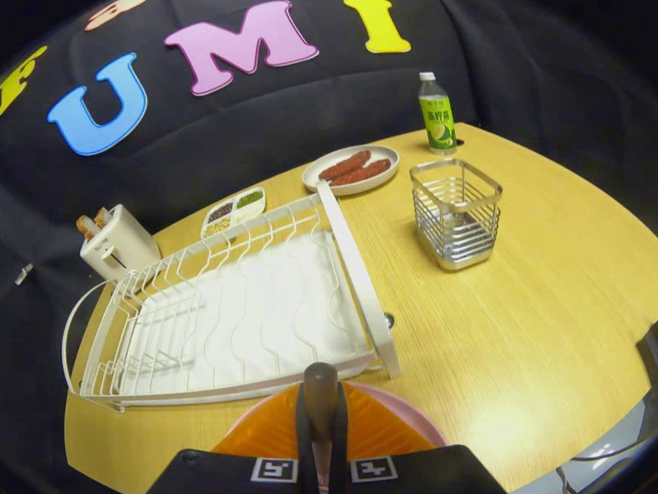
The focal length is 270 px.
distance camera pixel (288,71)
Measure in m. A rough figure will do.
0.57 meters
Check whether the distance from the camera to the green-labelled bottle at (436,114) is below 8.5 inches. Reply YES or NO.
NO
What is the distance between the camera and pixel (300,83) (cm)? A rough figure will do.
60 centimeters
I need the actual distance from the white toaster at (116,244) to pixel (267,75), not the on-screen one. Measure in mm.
572 millimeters
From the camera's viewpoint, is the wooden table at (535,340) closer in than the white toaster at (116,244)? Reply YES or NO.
YES
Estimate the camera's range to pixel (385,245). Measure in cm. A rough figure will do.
34 centimeters
